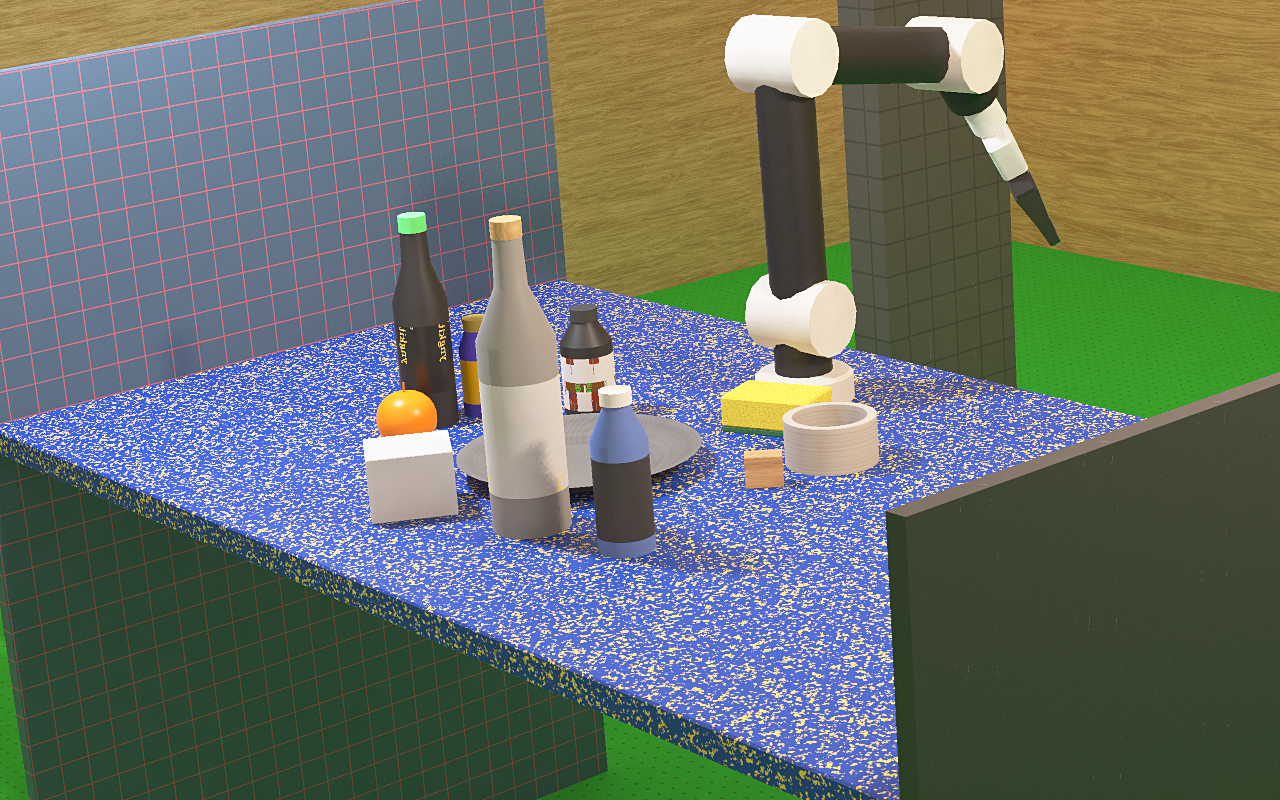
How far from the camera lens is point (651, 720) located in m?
2.16

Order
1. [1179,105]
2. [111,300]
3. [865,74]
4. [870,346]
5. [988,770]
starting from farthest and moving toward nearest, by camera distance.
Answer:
[1179,105] > [870,346] > [111,300] > [865,74] > [988,770]

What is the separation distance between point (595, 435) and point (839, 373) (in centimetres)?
49.7

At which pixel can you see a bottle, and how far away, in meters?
(520, 399), 2.519 meters

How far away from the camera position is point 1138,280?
609.0cm

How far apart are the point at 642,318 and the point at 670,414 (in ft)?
1.37

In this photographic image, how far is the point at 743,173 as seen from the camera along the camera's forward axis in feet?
21.05

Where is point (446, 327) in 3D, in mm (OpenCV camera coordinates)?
(-208, -78, 2912)

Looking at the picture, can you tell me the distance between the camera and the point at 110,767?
10.637 ft

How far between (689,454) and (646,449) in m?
0.24

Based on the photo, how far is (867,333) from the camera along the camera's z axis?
396.8cm

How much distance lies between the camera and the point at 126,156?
3112mm

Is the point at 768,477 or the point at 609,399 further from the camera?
the point at 768,477

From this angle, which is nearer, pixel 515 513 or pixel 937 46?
pixel 515 513

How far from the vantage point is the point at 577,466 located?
2750mm

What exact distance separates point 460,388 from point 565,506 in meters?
0.53

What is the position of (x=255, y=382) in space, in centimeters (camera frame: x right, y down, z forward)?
(-44.9, -2.0, 316.4)

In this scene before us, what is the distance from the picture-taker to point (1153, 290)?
6.00m
